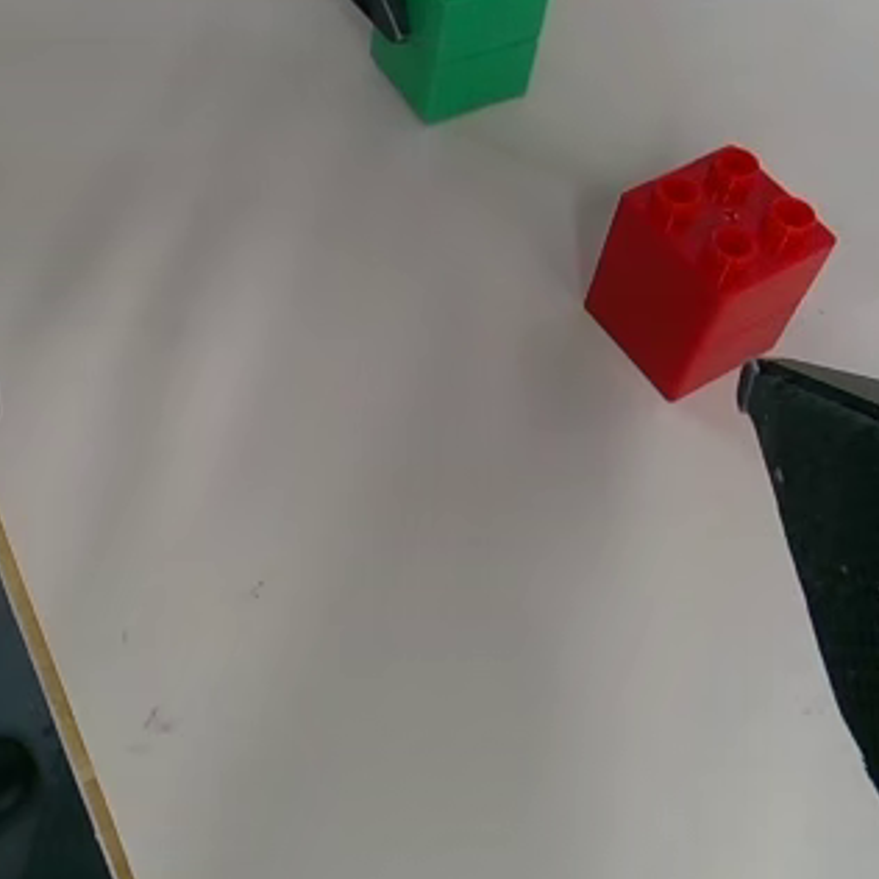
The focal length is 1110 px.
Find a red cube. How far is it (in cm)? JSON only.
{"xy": [713, 257], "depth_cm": 20.5}
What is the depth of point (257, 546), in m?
0.21
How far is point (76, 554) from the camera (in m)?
0.21
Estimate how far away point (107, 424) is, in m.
0.23
